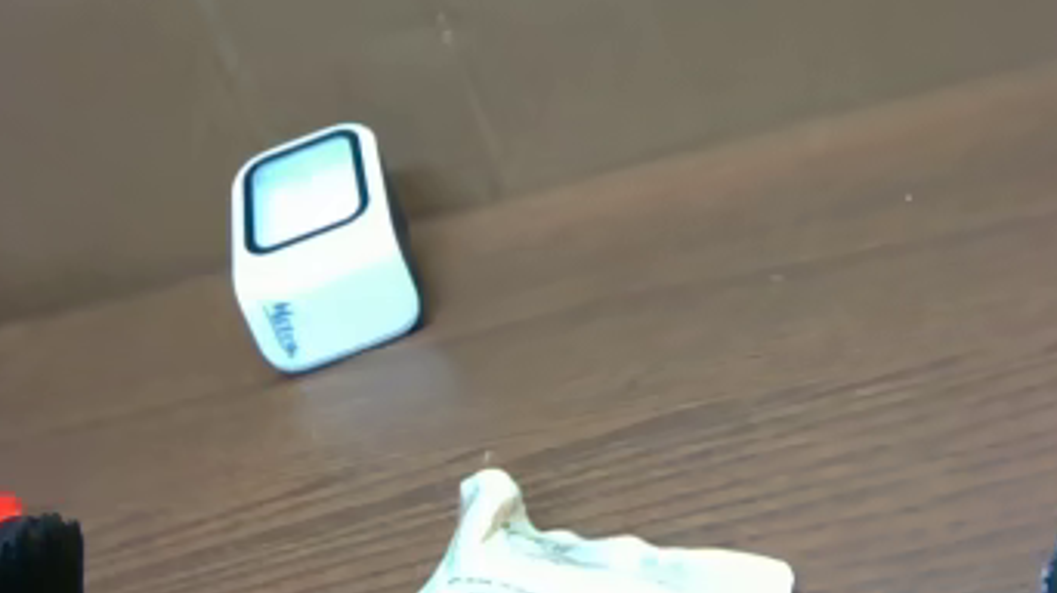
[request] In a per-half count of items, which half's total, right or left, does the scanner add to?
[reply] left
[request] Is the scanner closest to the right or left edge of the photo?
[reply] left
